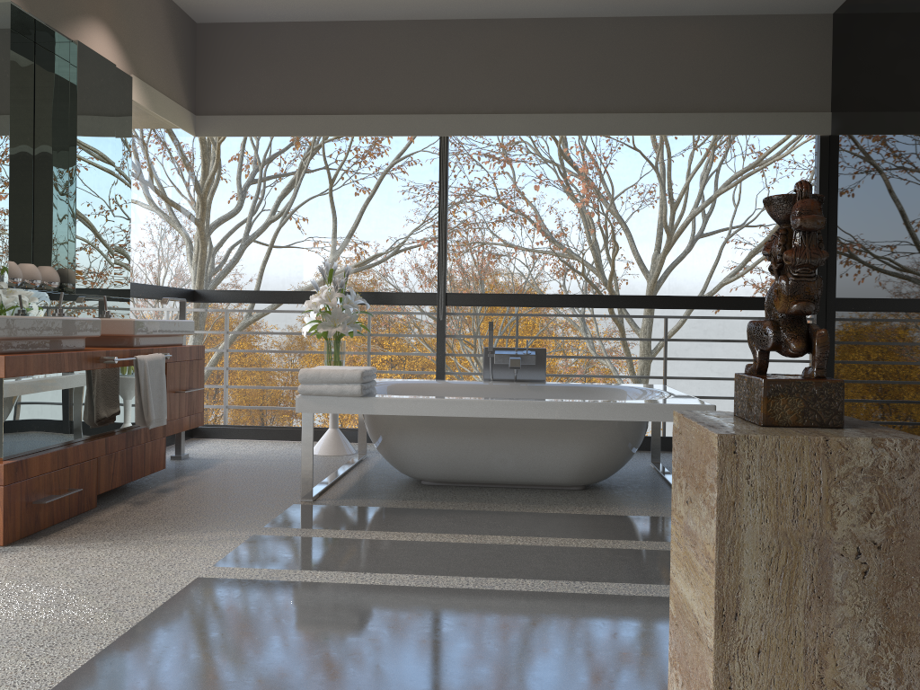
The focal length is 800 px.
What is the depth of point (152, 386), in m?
3.89
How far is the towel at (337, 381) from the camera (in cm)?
389.8
